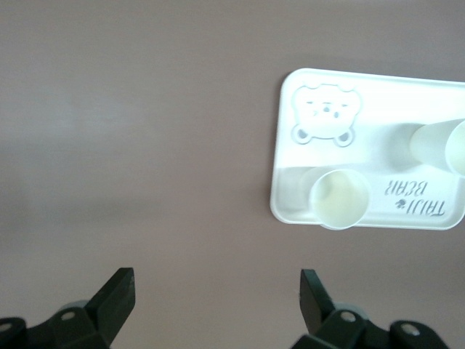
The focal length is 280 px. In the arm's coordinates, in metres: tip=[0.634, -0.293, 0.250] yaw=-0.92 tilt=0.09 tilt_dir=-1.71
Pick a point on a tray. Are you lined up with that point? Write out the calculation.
Tray: at (373, 113)
Going straight down, the gripper lands at: (216, 193)
Offset right in the image ≈ 0.232 m
Offset up in the image ≈ 0.113 m
Image right, in the arm's axes = (cos(yaw), sin(yaw)) = (cos(-0.92), sin(-0.92)) = (0.606, -0.796)
Image up, in the arm's axes = (-sin(yaw), cos(yaw)) = (0.796, 0.606)
Move = offset right * image right + offset up * image up = 0.232 * (0.606, -0.796) + 0.113 * (0.796, 0.606) = (0.231, -0.116) m
Goal = tip + move = (0.634, -0.293) + (0.231, -0.116) = (0.865, -0.409) m
Length of the move = sqrt(0.231^2 + (-0.116)^2) = 0.258 m
Lined up (within 0.02 m)? 0.258 >= 0.02, so no
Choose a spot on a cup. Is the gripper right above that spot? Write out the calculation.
Cup: at (437, 143)
Going straight down, the gripper lands at: (216, 193)
Offset right in the image ≈ 0.285 m
Offset up in the image ≈ 0.069 m
Image right, in the arm's axes = (cos(yaw), sin(yaw)) = (cos(-0.92), sin(-0.92)) = (0.606, -0.796)
Image up, in the arm's axes = (-sin(yaw), cos(yaw)) = (0.796, 0.606)
Move = offset right * image right + offset up * image up = 0.285 * (0.606, -0.796) + 0.069 * (0.796, 0.606) = (0.228, -0.185) m
Goal = tip + move = (0.634, -0.293) + (0.228, -0.185) = (0.862, -0.478) m
Length of the move = sqrt(0.228^2 + (-0.185)^2) = 0.294 m
Lined up (within 0.02 m)? 0.294 >= 0.02, so no
